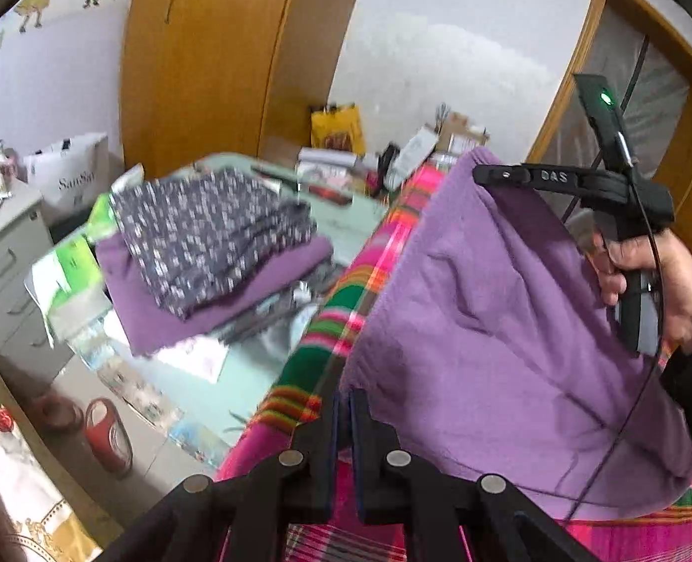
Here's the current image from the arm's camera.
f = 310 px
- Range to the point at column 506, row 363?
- approx. 21.8 cm
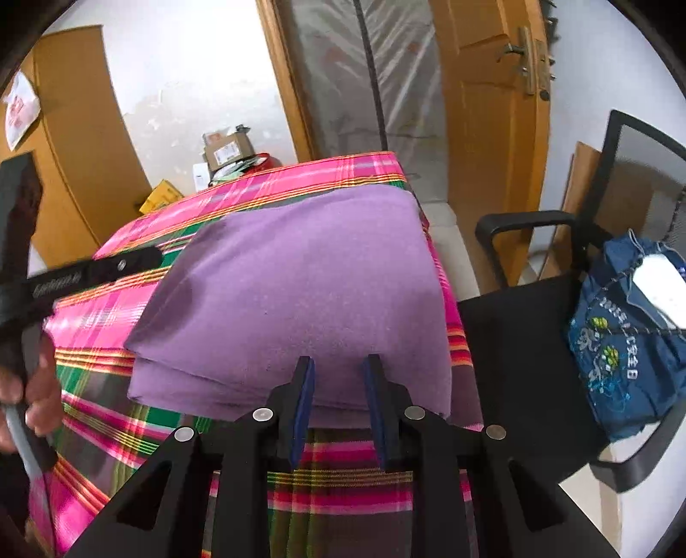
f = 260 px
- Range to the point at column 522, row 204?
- approx. 56.0 cm
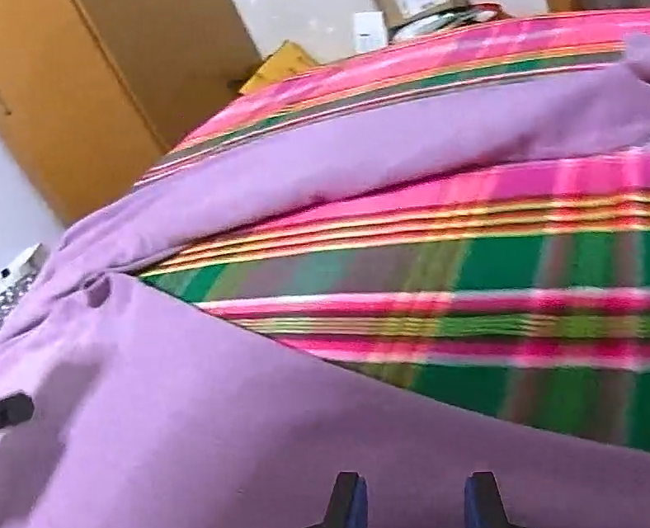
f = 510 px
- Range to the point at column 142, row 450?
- approx. 22.8 cm
